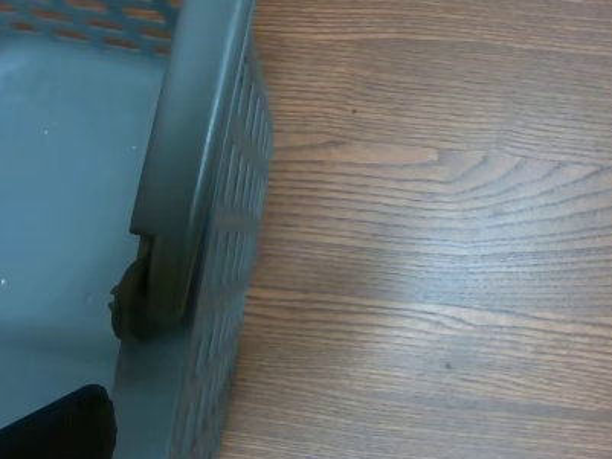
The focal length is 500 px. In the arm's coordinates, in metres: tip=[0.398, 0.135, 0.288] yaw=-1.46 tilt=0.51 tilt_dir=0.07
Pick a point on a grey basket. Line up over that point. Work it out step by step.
Grey basket: pixel (72, 98)
Going straight down, the gripper lands at: (360, 301)
Error right in the picture ~ -0.228 m
Error up in the picture ~ 0.157 m
Picture right, in the arm's axes = (cos(yaw), sin(yaw)) = (cos(-1.46), sin(-1.46)) = (0.111, -0.994)
Picture up, in the arm's axes = (-sin(yaw), cos(yaw)) = (0.994, 0.111)
Move = error right * picture right + error up * picture up = -0.228 * (0.111, -0.994) + 0.157 * (0.994, 0.111) = (0.131, 0.244) m
Target = tip + move = (0.398, 0.135) + (0.131, 0.244) = (0.529, 0.379) m
Length of the move = sqrt(0.131**2 + 0.244**2) = 0.277 m
Lined up already (within 0.02 m)? 0.277 >= 0.02, so no
